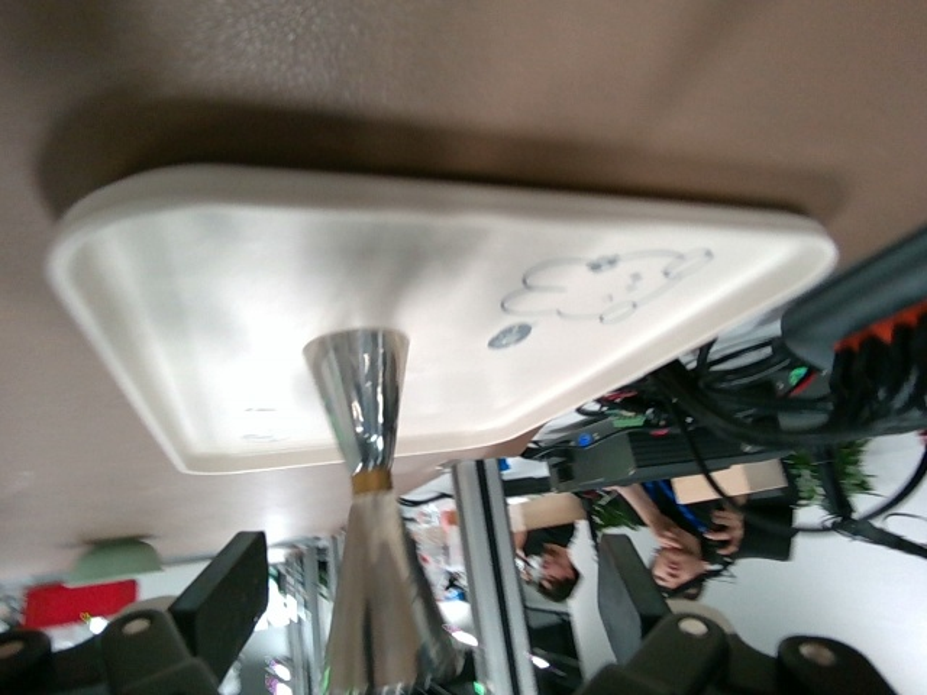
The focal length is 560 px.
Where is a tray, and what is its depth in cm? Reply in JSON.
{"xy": [174, 304], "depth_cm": 15.9}
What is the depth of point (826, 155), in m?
0.144
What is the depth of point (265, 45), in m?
0.088
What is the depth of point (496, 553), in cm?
51.7
